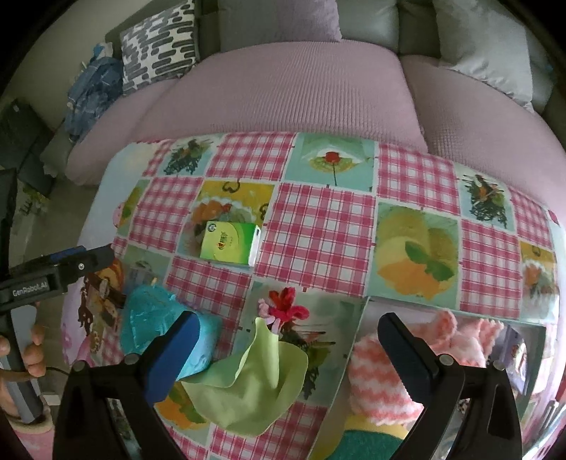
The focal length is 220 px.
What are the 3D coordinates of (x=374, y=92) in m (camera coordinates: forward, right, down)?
(0.321, 0.172, -0.312)

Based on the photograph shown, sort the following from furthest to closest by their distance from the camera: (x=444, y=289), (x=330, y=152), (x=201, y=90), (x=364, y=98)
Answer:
(x=201, y=90) > (x=364, y=98) > (x=330, y=152) > (x=444, y=289)

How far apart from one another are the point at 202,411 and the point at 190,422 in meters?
0.058

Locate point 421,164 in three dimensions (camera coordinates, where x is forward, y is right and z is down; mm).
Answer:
(244, 187, -119)

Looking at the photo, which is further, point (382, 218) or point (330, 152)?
point (330, 152)

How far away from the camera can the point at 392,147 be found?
10.29 inches

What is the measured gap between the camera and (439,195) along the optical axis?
0.748 feet

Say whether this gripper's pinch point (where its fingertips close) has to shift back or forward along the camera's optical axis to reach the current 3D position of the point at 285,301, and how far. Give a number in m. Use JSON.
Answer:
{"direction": "forward", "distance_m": 0.078}

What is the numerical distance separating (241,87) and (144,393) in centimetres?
53.8

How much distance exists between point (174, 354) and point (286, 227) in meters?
0.195

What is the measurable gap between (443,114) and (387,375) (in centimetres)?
46.7

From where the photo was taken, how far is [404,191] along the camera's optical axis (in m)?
0.239

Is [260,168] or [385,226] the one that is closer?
[385,226]

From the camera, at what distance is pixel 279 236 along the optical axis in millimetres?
252

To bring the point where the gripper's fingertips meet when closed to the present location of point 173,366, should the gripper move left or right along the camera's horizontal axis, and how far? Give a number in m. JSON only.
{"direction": "left", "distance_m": 0.052}

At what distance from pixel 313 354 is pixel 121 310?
22.9 cm

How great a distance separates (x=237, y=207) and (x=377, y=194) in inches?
7.03

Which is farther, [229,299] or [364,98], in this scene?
[364,98]

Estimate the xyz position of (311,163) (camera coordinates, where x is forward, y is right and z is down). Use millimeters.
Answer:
(274, 33, -115)

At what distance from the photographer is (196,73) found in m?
0.488

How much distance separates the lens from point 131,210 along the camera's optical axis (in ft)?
1.037

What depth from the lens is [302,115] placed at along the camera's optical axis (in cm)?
32.3

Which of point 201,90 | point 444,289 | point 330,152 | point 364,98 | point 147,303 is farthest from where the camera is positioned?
point 201,90

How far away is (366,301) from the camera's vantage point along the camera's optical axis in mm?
184

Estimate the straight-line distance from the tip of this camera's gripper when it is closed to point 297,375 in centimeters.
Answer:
10.2

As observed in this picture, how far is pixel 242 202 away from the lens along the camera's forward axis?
277mm

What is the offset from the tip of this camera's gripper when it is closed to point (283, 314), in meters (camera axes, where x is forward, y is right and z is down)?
(0.077, -0.004, 0.027)
